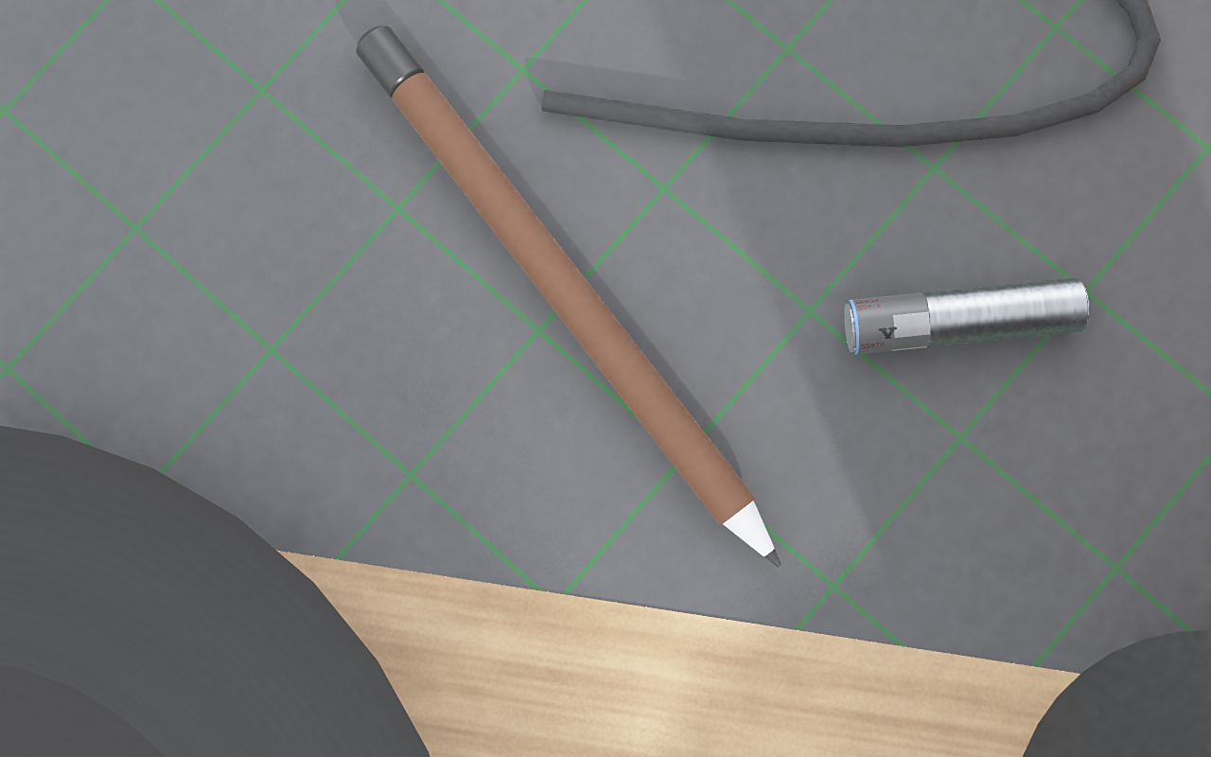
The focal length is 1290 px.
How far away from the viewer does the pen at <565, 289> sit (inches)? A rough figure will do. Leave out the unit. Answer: 10
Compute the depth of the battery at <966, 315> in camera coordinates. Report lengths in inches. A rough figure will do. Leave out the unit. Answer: 9
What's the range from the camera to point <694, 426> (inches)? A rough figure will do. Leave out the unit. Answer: 10
